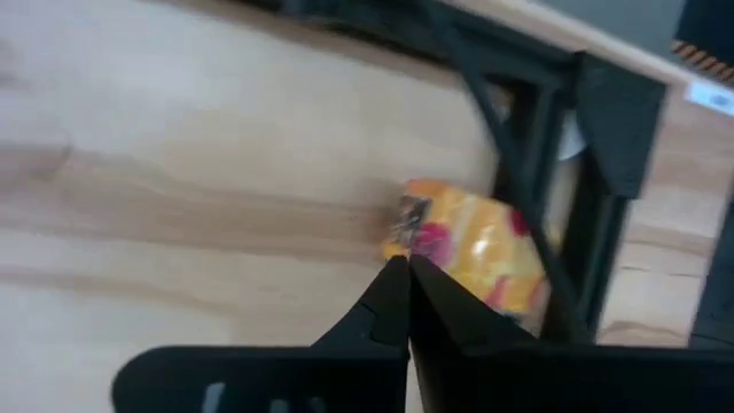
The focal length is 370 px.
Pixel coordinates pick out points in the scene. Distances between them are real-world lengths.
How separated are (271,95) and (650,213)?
24.2 centimetres

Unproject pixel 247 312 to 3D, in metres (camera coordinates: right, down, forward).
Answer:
(-0.053, 0.045, 0.159)

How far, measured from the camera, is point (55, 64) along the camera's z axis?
12.2 cm

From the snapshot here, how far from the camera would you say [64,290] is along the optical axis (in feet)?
0.437

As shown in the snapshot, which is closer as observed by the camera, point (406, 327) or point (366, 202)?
point (406, 327)

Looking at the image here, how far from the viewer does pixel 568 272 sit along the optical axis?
0.660ft

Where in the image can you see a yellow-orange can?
(476, 252)

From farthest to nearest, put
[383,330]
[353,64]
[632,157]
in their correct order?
[632,157] → [353,64] → [383,330]

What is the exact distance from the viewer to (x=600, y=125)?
0.179 m

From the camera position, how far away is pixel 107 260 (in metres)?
0.137

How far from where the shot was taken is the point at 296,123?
0.154 m

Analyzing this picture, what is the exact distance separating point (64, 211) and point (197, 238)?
4.4cm

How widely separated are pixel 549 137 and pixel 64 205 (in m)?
0.200

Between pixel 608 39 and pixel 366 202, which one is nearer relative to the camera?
pixel 366 202

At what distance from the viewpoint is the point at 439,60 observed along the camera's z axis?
0.173 metres

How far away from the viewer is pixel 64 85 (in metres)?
0.124

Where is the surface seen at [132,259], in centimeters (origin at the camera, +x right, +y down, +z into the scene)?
(-9.0, 2.0, 14.0)

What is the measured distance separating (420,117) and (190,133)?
0.099m
